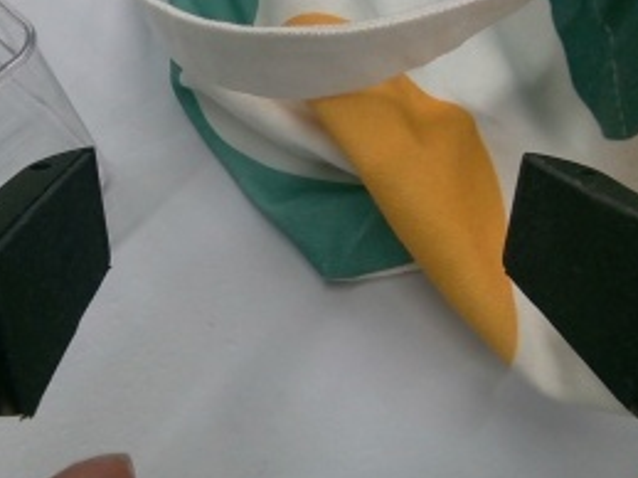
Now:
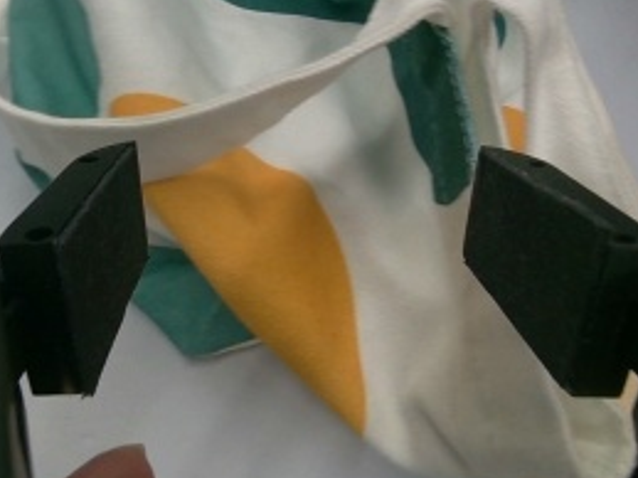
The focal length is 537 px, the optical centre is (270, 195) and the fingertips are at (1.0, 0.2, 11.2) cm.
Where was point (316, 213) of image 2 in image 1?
[476, 144]
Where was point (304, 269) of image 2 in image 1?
[465, 195]
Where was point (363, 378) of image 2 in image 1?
[515, 307]
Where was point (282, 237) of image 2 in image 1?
[447, 162]
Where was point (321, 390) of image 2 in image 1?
[477, 313]
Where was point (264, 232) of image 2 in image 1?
[431, 155]
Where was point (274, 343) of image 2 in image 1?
[431, 264]
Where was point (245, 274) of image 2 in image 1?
[412, 191]
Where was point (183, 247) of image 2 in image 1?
[352, 163]
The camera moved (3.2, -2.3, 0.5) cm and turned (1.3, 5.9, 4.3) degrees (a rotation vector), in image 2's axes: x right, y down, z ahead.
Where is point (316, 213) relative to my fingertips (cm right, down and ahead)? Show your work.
Same point in image 1: (476, 144)
Lens distortion: small
Corrected for the turn = (476, 144) rotated by (-1.3, -5.9, -4.3) degrees = (411, 145)
Shift in x = 411 - 316 = 95 px
Pixels from centre = 411 - 270 = 141 px
Depth = (focal length * move right - pixels from centre * move ahead) / shift = (537 * 3.2 - 141 * 0.5) / 95 = (1718.4 - 70.5) / 95 = 1647.9 / 95 = 17.3 cm
Right of the camera = (x - centre x) * depth / focal length = (316 - 270) * 17.3 / 537 = 1.5 cm
Down from the camera = (y - centre y) * depth / focal length = (213 - 195) * 17.3 / 537 = 0.6 cm
From the fingertips = (right, down, depth) - fingertips = (1.5, 0.6, 17.3) - (1.0, 0.2, 11.2) = (0.5, 0.4, 6.1) cm
If I closed now, would that point be between the fingertips? no
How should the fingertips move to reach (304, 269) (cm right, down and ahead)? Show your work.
Same point in image 1: (465, 195)
Lens distortion: small
Corrected for the turn = (465, 195) rotated by (-1.3, -5.9, -4.3) degrees = (404, 195)
Shift in x = 404 - 304 = 100 px
Pixels from centre = 404 - 270 = 134 px
Depth = (focal length * move right - pixels from centre * move ahead) / shift = (537 * 3.2 - 134 * 0.5) / 100 = (1718.4 - 67) / 100 = 1651.4 / 100 = 16.5 cm
Right of the camera = (x - centre x) * depth / focal length = (304 - 270) * 16.5 / 537 = 1.0 cm
Down from the camera = (y - centre y) * depth / focal length = (269 - 195) * 16.5 / 537 = 2.3 cm
From the fingertips = (right, down, depth) - fingertips = (1.0, 2.3, 16.5) - (1.0, 0.2, 11.2) = (0.0, 2.1, 5.3) cm
If I closed now, would that point be between the fingertips? no
